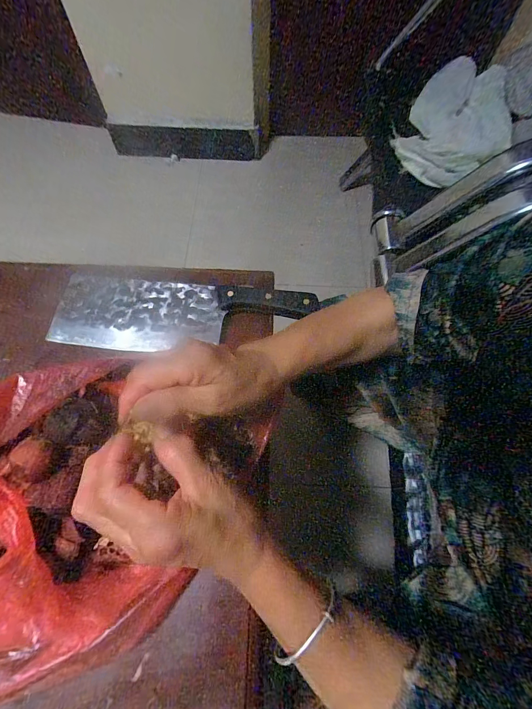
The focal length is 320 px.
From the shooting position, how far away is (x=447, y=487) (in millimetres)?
403

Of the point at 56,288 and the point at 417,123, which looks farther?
the point at 417,123

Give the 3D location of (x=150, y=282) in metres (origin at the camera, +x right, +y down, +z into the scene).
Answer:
(-0.141, -0.089, 0.393)

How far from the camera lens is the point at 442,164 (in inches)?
26.07

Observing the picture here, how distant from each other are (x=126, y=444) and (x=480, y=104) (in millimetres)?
1030

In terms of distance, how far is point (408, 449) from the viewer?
0.468 meters

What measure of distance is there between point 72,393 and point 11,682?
0.664ft

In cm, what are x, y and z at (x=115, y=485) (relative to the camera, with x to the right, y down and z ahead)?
(-9.0, 7.9, 19.2)

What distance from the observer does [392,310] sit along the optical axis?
31.9 centimetres

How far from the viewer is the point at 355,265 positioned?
1067 millimetres

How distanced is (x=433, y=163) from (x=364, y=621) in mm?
787

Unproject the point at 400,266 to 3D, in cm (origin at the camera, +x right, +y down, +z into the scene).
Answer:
(24.0, -15.7, 57.4)

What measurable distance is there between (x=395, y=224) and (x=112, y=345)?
569 millimetres

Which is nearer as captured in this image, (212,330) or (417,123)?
(212,330)

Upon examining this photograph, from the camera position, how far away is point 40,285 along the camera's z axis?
394mm

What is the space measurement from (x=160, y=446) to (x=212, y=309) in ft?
0.632

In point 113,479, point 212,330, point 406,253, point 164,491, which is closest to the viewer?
point 113,479

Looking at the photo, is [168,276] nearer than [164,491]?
No

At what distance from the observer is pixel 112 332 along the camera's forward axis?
1.210ft

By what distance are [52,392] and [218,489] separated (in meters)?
0.188

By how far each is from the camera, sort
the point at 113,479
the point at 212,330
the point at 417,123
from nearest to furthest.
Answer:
the point at 113,479
the point at 212,330
the point at 417,123

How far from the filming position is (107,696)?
0.815ft

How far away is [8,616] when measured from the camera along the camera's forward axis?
0.196m
